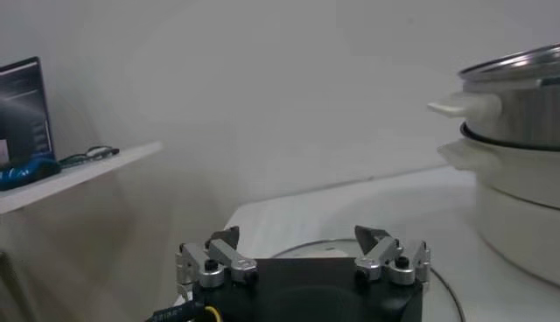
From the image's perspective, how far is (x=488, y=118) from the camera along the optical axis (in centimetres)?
28.7

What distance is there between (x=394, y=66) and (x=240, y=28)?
1.128ft

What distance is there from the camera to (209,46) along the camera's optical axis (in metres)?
0.646

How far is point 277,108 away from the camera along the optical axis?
0.667 meters

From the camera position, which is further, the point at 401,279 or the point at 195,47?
the point at 195,47

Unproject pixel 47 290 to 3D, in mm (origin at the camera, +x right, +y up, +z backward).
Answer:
(-755, -405, -915)

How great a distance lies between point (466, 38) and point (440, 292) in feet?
1.704

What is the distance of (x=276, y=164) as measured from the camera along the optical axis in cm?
70.4

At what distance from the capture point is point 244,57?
0.644 meters

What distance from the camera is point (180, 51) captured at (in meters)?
0.657

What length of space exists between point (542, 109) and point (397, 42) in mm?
414

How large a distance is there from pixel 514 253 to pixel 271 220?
400mm

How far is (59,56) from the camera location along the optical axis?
69.4 cm

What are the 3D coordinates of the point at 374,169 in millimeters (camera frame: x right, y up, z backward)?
(218, -13, -680)

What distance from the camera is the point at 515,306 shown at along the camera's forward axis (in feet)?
0.905

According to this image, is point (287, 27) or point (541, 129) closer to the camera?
point (541, 129)

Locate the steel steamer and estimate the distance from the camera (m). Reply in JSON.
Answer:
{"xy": [515, 131], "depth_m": 0.269}

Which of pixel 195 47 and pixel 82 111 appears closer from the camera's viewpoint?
pixel 195 47
